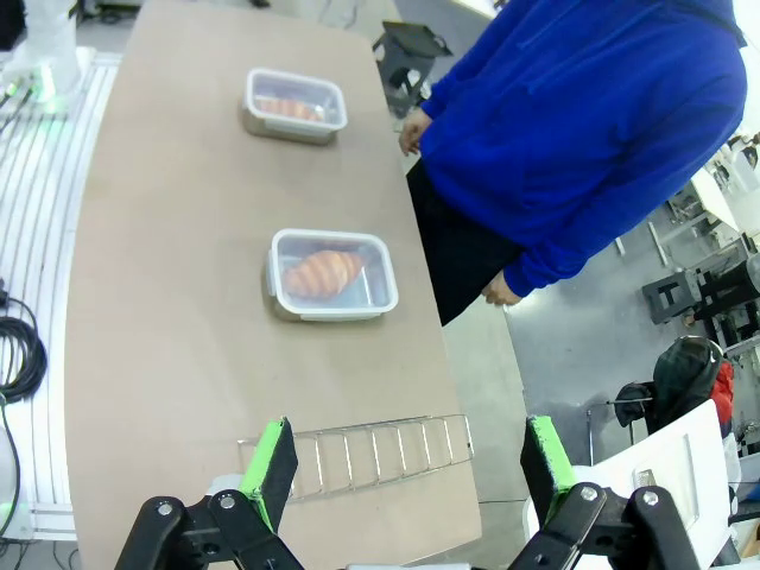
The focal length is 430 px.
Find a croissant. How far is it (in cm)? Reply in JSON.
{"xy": [325, 272], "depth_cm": 63.7}
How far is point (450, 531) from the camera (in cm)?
59.8
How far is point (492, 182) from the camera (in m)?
0.681
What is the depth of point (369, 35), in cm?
250.8
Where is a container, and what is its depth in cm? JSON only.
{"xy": [299, 266], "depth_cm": 63.6}
